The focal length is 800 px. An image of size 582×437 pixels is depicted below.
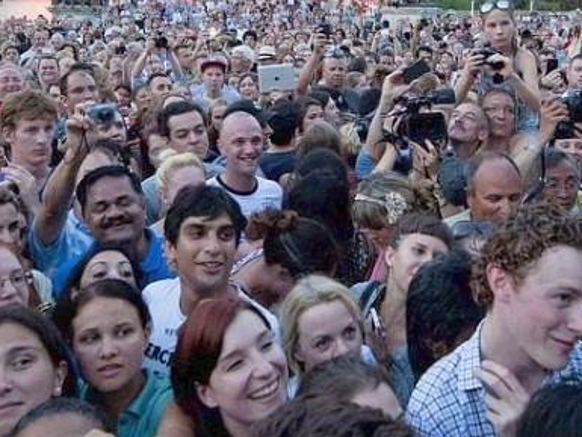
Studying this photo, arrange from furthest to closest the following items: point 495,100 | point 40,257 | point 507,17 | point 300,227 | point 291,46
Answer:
point 291,46
point 507,17
point 495,100
point 40,257
point 300,227

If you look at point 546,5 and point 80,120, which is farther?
point 546,5

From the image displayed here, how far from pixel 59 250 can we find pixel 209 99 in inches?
181

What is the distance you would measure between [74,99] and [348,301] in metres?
5.71

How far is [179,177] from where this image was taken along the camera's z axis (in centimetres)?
512

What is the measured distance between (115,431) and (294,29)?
88.6ft

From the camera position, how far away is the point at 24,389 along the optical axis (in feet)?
8.95

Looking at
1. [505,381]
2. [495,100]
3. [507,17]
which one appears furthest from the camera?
[507,17]

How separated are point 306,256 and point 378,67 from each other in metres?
7.72

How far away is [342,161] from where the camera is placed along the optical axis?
18.2ft

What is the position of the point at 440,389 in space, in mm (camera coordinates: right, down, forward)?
(469, 529, 2569)

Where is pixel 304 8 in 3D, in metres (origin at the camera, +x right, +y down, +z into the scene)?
(0.71, -11.08, 41.52)

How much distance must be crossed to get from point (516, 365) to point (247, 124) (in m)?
3.26

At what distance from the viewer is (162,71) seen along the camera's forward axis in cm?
1092

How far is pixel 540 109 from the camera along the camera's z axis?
566cm

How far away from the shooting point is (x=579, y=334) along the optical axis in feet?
8.28

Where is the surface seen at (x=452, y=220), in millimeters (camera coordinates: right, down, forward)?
(939, 5, 4662)

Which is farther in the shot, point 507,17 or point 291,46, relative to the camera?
point 291,46

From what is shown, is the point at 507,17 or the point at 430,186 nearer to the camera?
the point at 430,186

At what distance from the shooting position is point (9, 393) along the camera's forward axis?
2.71m

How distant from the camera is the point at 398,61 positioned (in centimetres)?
1282

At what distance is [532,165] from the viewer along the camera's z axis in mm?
5160

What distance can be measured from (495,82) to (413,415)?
4.64 meters
